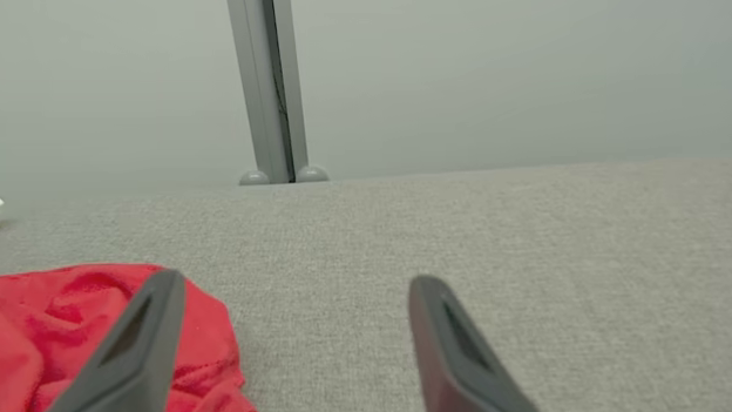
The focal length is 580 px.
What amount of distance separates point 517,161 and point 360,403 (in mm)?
518

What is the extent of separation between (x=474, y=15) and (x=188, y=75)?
30.7 centimetres

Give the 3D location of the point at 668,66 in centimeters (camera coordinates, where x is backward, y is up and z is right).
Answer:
(-62.8, 14.0, 30.4)

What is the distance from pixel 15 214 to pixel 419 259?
28.3 cm

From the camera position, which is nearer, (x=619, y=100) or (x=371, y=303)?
(x=371, y=303)

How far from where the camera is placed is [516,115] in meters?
0.654

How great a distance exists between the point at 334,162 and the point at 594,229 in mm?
408

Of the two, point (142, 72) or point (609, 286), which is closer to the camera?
point (609, 286)

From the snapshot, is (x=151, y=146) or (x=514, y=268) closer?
(x=514, y=268)

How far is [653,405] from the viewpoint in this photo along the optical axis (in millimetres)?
204

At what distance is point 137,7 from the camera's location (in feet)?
1.973

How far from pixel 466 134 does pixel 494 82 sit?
0.062 meters

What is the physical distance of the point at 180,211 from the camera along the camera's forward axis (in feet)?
1.197

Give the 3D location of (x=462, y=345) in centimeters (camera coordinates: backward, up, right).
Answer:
(-9.2, -2.2, 1.5)

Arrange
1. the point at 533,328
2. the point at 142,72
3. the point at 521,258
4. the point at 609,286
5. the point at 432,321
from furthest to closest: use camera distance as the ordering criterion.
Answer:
the point at 142,72, the point at 521,258, the point at 609,286, the point at 533,328, the point at 432,321

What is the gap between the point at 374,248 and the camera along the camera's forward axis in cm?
30.1

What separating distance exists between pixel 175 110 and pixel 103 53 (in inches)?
3.80

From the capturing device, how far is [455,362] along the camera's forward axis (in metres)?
0.087

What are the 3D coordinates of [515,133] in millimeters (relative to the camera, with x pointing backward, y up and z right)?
(-665, 79, 162)

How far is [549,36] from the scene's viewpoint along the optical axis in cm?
61.7

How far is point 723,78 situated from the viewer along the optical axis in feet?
2.078

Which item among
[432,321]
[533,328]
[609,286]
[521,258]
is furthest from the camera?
[521,258]

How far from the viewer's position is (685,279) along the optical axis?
267 millimetres
